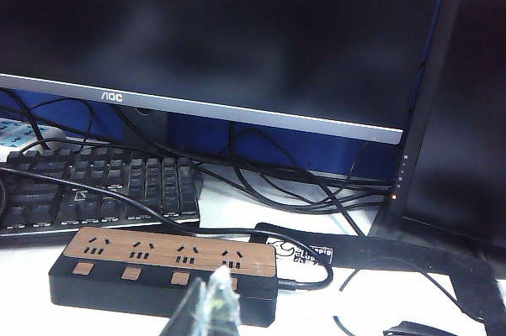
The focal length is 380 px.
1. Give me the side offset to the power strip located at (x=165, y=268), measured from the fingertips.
63 millimeters to the left
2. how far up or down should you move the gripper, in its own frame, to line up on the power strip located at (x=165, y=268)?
204 millimeters down
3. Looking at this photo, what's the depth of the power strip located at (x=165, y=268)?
347 millimeters
